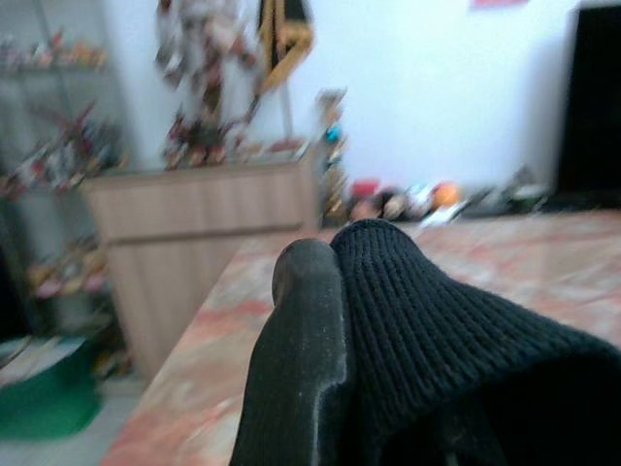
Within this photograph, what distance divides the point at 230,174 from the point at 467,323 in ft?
3.100

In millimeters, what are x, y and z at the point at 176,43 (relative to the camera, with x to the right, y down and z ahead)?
(-401, -538, 1148)

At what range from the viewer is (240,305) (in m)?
0.629

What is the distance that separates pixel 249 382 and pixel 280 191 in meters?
0.913

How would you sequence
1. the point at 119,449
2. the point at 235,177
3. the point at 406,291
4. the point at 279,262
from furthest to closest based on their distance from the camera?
the point at 235,177 → the point at 119,449 → the point at 279,262 → the point at 406,291

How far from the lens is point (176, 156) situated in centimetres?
101.6

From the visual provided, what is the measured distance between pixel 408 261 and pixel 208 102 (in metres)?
1.244

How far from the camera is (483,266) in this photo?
0.676 m

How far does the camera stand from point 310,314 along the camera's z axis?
0.224 feet

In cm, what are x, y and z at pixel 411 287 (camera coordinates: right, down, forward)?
(1.7, 1.0, 7.0)

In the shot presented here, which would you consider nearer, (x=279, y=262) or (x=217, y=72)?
(x=279, y=262)

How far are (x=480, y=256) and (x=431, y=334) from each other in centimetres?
71.6

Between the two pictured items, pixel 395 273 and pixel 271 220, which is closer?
pixel 395 273

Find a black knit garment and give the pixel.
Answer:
(438, 331)

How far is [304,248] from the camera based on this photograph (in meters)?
0.094

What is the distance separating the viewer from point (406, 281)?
7.2 cm

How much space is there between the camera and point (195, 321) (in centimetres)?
59.1

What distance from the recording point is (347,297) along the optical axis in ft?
0.244
